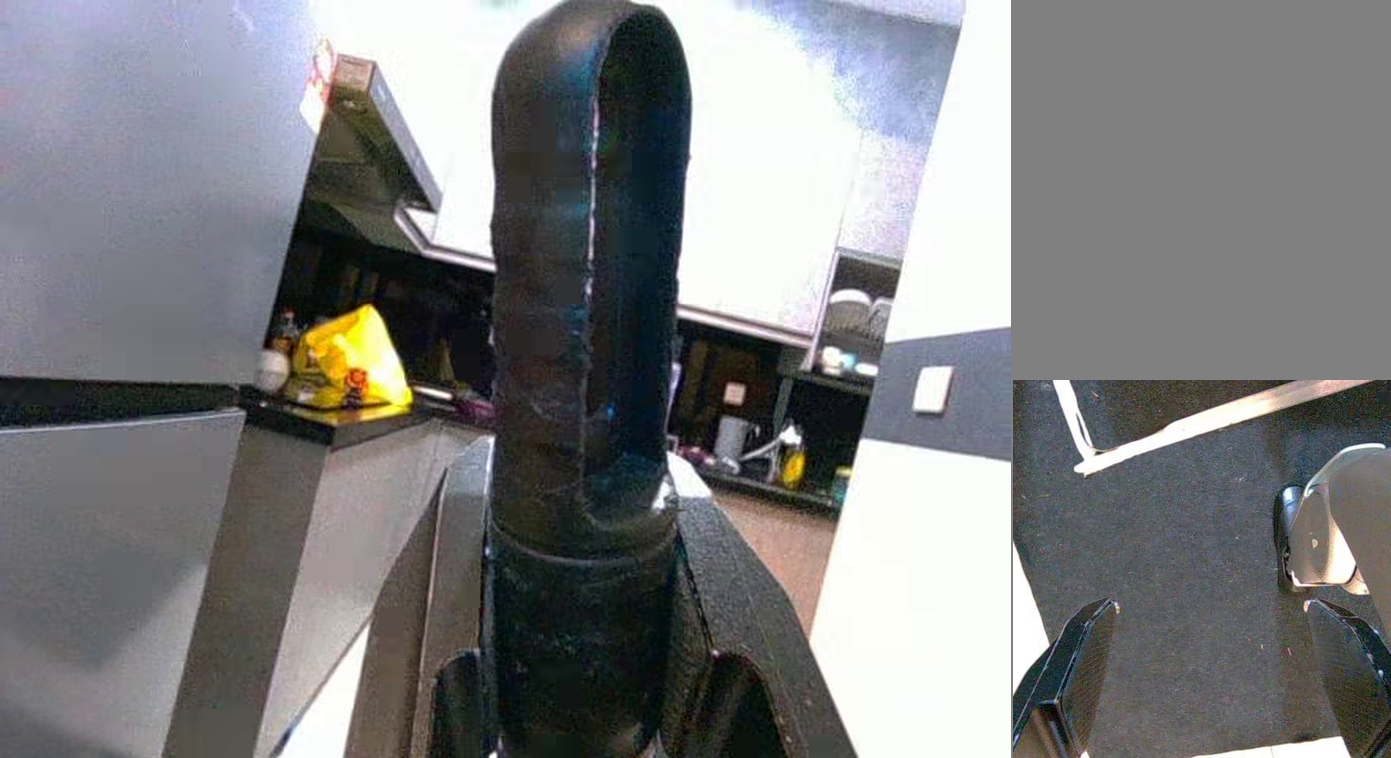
Operator: What is the Euclidean distance between pixel (1070, 651) and the dark mat at (1174, 537)? Give it in cm. Tell me briefly.
Robot: About 51.9 cm, straight-line.
Operator: How far does the camera sit from pixel (1070, 651)? Give it in cm. Tell me briefly.
Robot: Approximately 7.5 cm.
Operator: Tell me the distance between pixel (1151, 395) and pixel (1216, 480). Give it in cm. Tell me briefly.
Robot: approx 17.9 cm
Operator: what is distance of pixel (1320, 630) to the camera
Give it in cm. Tell me briefly.
Robot: Depth: 10.5 cm.
Operator: The dark mat at (1174, 537) — depth? Give it in cm. Tell me briefly.
Robot: Depth: 58.8 cm.
Operator: Estimate the camera's range to pixel (1216, 480). Give it in cm. Tell me briefly.
Robot: Maybe 56.4 cm.
Operator: Estimate the camera's range to pixel (1060, 598). Give it in cm. Answer in a sentence.
Robot: I'd say 62.1 cm.
Operator: Which of these two is further from the camera: pixel (1280, 633), pixel (1151, 395)? Answer in a sentence.
Robot: My answer is pixel (1280, 633).
